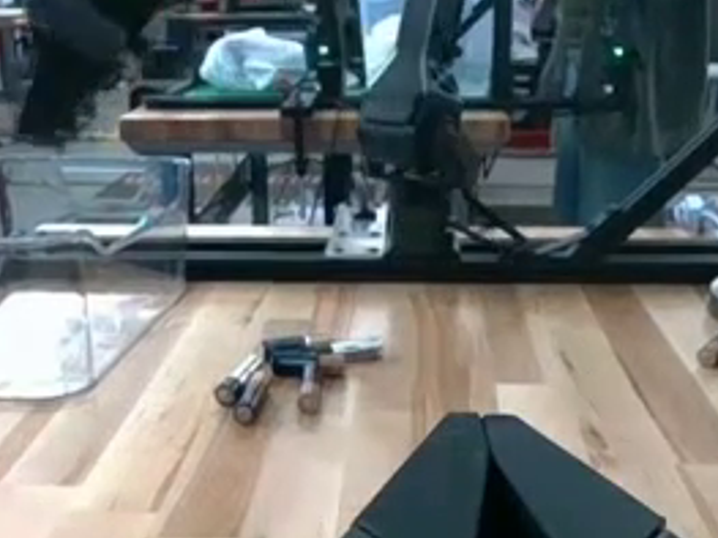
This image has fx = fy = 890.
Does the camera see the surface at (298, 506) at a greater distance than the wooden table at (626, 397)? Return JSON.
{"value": false}

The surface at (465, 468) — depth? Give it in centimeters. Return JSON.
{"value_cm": 8.7}

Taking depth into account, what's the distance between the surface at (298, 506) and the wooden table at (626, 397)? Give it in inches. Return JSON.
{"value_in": 9.0}

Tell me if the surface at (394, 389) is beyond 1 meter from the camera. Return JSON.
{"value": false}

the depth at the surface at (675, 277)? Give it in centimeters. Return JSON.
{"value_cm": 75.5}

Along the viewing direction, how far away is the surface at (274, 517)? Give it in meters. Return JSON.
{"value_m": 0.434}

